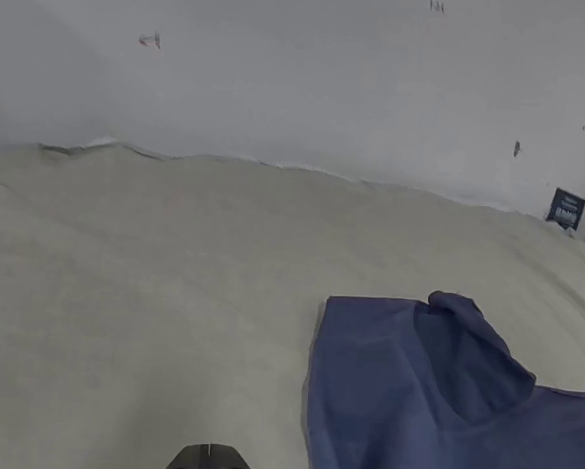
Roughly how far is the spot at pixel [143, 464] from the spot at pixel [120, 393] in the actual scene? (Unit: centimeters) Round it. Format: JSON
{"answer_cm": 6}

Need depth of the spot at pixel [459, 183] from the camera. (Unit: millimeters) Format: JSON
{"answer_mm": 957}

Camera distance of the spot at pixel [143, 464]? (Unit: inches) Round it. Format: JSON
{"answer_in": 6}

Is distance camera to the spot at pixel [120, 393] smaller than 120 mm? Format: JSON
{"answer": false}

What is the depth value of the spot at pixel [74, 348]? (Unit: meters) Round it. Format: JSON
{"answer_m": 0.23}

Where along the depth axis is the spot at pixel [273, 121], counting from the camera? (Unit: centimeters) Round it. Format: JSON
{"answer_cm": 84}

